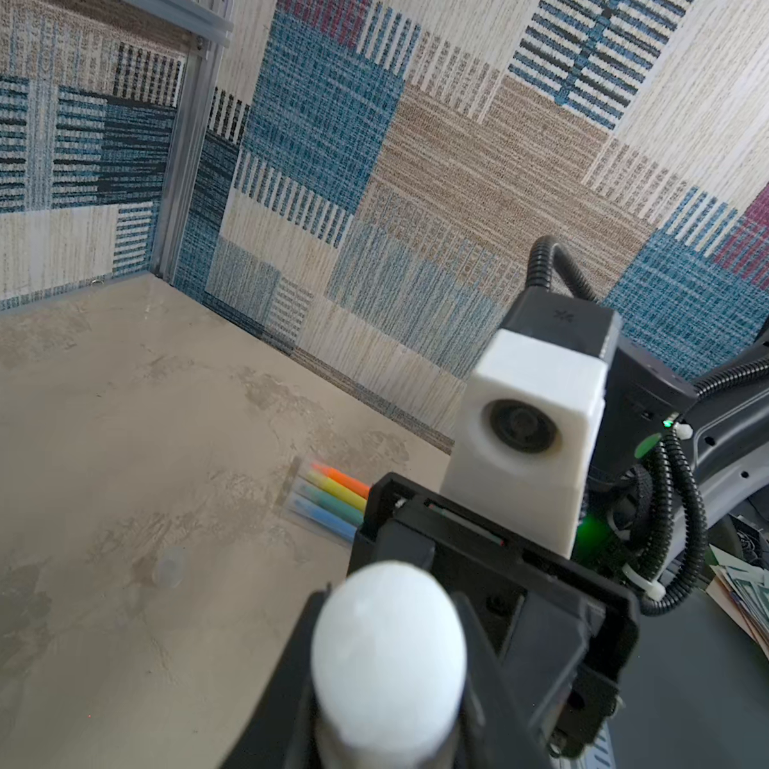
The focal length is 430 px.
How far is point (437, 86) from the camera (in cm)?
60.0
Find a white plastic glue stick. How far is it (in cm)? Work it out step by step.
Pixel: (386, 639)
Endpoints: (311, 665), (465, 665)
Size in the image = 465 - 311 = 154 px
Actual size ~ 2.4 cm
Depth = focal length * actual size / size in the image = 430 * 2.4 / 154 = 6.7 cm
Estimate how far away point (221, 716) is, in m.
0.331
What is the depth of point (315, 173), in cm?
68.9
